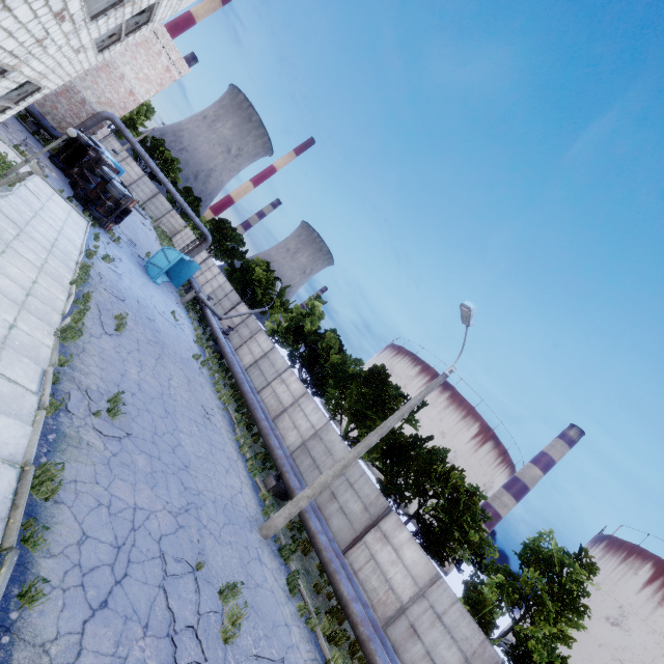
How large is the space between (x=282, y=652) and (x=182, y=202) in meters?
31.5

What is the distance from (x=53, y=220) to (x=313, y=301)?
23910 mm

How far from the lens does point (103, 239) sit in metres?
20.0

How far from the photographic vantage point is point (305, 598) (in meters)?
10.6

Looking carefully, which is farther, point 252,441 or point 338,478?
point 252,441

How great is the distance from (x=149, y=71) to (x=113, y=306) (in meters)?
23.6

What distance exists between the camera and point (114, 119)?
2498 cm

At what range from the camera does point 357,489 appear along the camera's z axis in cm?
1579

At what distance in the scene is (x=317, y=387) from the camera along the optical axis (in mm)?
29344

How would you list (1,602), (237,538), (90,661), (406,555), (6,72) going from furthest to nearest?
(406,555)
(237,538)
(6,72)
(90,661)
(1,602)

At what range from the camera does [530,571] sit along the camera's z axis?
12.7 m

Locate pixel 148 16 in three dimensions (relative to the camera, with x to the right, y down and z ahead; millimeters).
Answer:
(-5766, -9947, 10453)

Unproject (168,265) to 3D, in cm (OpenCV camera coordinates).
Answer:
(-1163, -476, 2362)

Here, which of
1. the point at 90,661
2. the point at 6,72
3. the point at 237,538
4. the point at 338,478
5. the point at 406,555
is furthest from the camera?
the point at 338,478

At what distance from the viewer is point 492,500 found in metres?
63.8

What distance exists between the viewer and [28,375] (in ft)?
23.6

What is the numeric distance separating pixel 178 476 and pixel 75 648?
5.04 m

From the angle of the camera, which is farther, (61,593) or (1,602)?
(61,593)

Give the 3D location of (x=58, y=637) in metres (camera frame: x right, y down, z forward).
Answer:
(-3.65, 4.08, 4.43)

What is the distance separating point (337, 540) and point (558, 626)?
9018mm

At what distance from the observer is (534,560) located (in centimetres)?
1390

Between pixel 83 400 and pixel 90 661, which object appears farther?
pixel 83 400

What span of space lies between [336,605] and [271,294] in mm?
29772
